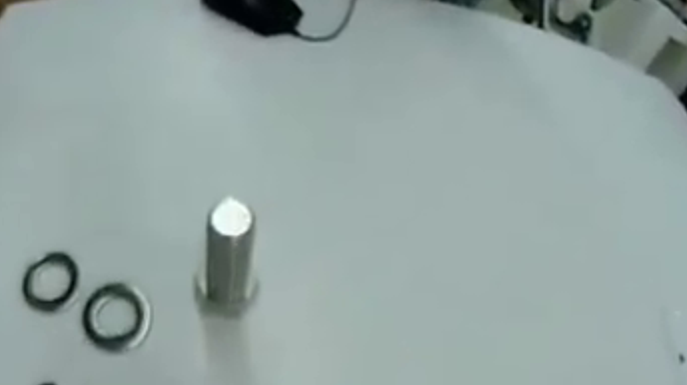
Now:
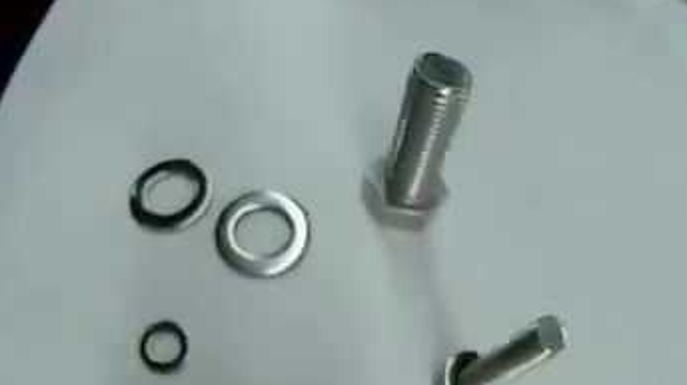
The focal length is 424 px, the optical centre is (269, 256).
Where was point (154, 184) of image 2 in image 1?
[39, 274]
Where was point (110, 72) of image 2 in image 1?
[12, 158]
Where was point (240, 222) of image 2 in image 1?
[102, 309]
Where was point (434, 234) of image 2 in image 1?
[249, 320]
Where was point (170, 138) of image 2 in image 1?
[54, 230]
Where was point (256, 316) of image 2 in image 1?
[111, 381]
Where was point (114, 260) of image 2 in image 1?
[12, 333]
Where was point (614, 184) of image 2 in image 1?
[439, 264]
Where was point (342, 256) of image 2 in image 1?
[175, 337]
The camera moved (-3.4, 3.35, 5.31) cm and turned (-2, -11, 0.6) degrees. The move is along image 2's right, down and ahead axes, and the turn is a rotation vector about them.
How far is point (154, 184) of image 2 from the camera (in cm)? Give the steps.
In image 1: (39, 274)
Lens distortion: too large to triangulate
Depth by eye ~ 17.9 cm
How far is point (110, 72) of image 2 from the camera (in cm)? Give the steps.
In image 1: (12, 158)
Lens distortion: too large to triangulate
Depth by eye ~ 22.2 cm
